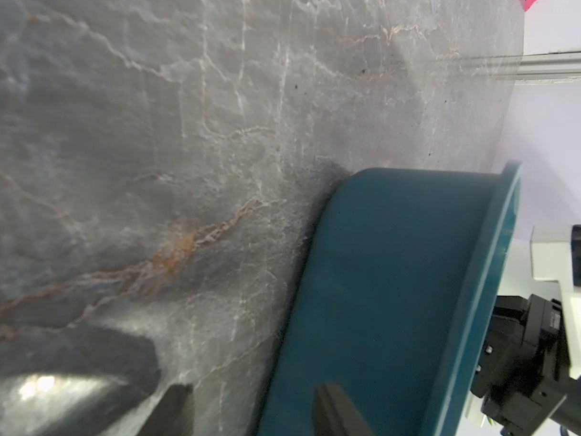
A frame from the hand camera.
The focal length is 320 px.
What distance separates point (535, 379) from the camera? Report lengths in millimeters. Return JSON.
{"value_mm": 288}
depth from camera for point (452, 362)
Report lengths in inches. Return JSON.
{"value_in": 4.2}
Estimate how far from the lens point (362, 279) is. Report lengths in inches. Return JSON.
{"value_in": 5.1}
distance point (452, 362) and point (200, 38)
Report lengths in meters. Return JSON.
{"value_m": 0.115}
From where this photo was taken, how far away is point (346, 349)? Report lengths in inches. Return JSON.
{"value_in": 5.0}
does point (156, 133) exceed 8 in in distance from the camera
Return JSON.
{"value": false}
